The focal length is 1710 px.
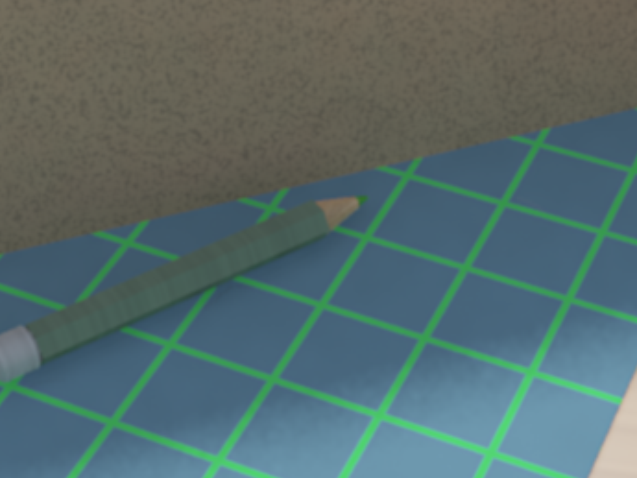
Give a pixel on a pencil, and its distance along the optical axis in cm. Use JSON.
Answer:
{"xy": [163, 286], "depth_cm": 39.9}

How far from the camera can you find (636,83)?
457 millimetres

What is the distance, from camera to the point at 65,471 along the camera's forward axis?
37.0 centimetres

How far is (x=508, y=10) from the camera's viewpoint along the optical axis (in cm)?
42.5

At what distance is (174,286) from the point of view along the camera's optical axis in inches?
15.78

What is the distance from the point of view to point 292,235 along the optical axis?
0.41 m

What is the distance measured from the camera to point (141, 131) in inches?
16.19

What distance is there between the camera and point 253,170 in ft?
1.42

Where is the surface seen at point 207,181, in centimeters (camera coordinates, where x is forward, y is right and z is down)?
(42.8, -2.8, -1.4)

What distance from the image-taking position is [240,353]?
0.40m
